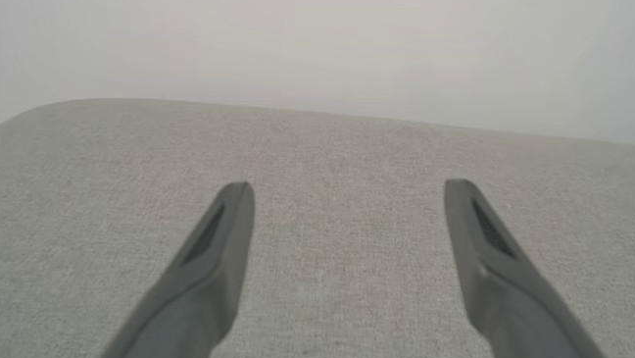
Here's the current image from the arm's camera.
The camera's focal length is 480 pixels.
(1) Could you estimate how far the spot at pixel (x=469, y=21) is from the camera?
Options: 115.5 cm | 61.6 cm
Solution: 61.6 cm
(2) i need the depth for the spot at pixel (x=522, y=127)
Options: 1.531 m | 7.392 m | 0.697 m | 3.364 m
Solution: 0.697 m
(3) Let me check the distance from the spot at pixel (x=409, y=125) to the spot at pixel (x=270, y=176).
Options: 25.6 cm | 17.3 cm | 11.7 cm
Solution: 17.3 cm
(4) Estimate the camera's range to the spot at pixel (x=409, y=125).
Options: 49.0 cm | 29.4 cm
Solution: 49.0 cm
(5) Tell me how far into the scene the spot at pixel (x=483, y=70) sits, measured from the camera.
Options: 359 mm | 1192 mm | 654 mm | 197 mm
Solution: 654 mm
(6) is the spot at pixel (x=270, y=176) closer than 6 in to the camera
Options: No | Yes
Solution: No
